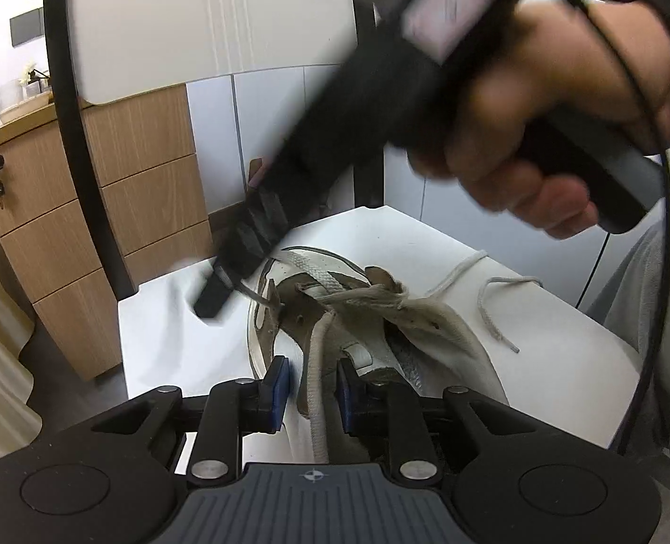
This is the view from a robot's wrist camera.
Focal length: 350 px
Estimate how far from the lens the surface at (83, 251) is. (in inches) ~20.3 inches
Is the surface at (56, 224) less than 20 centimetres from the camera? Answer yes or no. no
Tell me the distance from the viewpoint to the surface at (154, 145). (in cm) ~53.7 centimetres
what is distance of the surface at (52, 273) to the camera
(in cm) ~48.4 centimetres
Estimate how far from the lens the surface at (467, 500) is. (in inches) ~1.9 inches
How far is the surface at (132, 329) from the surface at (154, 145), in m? ~0.404 metres
